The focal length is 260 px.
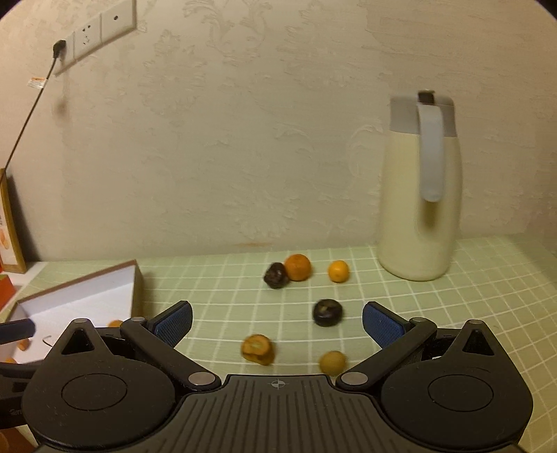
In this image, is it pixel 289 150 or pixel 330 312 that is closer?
pixel 330 312

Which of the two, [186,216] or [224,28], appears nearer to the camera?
[224,28]

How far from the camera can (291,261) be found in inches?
15.69

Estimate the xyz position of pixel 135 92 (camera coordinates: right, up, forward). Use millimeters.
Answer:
(-271, 282, 389)

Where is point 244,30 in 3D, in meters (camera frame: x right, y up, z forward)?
(-0.056, 0.352, 0.332)

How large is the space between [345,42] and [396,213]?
0.293m

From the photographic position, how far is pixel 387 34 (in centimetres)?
31.0

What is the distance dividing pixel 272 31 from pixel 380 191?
1.122ft

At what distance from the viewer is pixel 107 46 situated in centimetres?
33.5

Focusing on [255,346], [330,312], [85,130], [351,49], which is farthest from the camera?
[85,130]

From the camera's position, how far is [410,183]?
302mm

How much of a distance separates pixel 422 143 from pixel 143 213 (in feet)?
1.710

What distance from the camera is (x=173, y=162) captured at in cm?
45.3

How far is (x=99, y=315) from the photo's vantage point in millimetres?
363

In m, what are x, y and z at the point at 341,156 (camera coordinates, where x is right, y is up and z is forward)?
(0.110, 0.143, 0.425)

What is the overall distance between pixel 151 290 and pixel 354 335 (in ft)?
1.139

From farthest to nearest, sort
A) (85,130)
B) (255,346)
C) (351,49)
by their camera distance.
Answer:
(85,130), (351,49), (255,346)

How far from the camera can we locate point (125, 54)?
0.349 metres

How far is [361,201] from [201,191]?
30.0 centimetres

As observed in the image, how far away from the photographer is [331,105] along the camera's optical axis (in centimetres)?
38.5

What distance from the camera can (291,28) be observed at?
32.6 cm

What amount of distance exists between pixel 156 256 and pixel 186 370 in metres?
0.556
